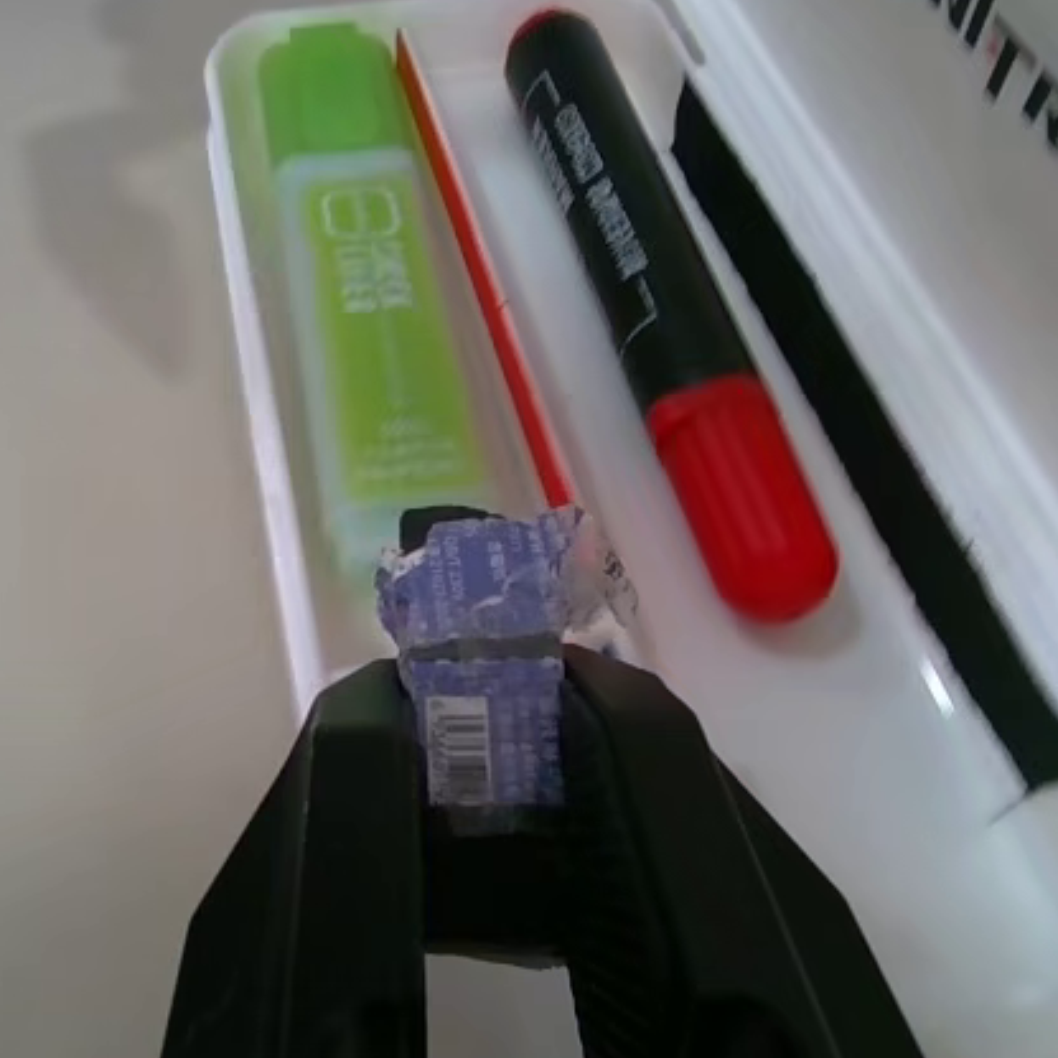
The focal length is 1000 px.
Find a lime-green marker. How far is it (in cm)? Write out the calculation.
Position in the image: (387, 392)
Endpoints: (290, 307), (437, 278)
Span in pixels = √((437 - 290)² + (307 - 278)²) = 150 px
Real span ≈ 2.4 cm
Depth = focal length × real span / span in pixels = 1000 × 2.4 / 150 = 16.0 cm
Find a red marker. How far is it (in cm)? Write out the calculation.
Position in the image: (713, 420)
Endpoints: (613, 339), (718, 293)
Span in pixels = √((718 - 613)² + (339 - 293)²) = 115 px
Real span ≈ 1.7 cm
Depth = focal length × real span / span in pixels = 1000 × 1.7 / 115 = 14.8 cm
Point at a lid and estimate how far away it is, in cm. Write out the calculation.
Position in the image: (329, 95)
Endpoints: (263, 99), (392, 81)
Span in pixels = √((392 - 263)² + (99 - 81)²) = 130 px
Real span ≈ 2.4 cm
Depth = focal length × real span / span in pixels = 1000 × 2.4 / 130 = 18.5 cm
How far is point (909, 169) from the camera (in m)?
0.147
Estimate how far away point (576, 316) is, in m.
0.170
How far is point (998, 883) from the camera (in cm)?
12.1
